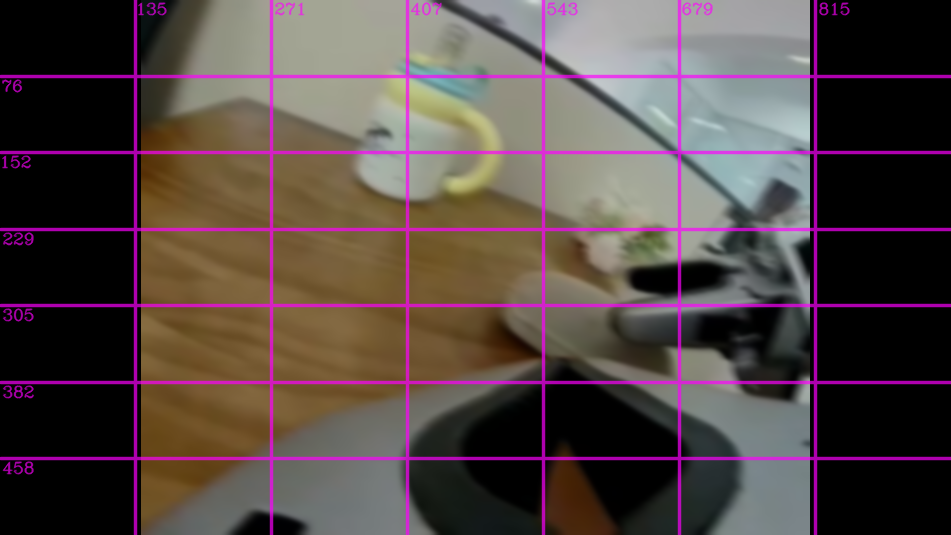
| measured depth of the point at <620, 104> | 477 millimetres |
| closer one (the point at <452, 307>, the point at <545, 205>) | The point at <452, 307> |
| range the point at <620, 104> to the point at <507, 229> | 407 millimetres |
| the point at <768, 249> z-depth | 121 millimetres |
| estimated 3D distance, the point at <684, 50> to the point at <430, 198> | 2878 millimetres |
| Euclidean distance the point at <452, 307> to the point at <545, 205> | 388 millimetres |
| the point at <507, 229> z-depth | 401 millimetres |
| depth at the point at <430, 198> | 366 millimetres |
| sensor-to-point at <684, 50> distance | 1508 millimetres |
